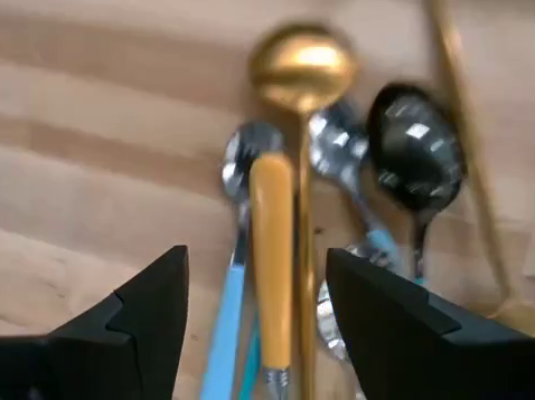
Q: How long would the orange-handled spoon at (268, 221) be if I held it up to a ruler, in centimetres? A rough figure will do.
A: 10 centimetres.
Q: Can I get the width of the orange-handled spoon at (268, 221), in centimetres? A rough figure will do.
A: 2 centimetres.
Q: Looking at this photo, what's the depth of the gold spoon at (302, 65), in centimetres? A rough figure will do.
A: 17 centimetres.
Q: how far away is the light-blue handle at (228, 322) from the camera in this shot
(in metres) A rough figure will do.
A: 0.17 metres.
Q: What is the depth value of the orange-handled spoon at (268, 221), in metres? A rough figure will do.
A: 0.17 metres.
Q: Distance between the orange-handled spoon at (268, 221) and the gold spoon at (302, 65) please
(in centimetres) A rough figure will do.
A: 7 centimetres.
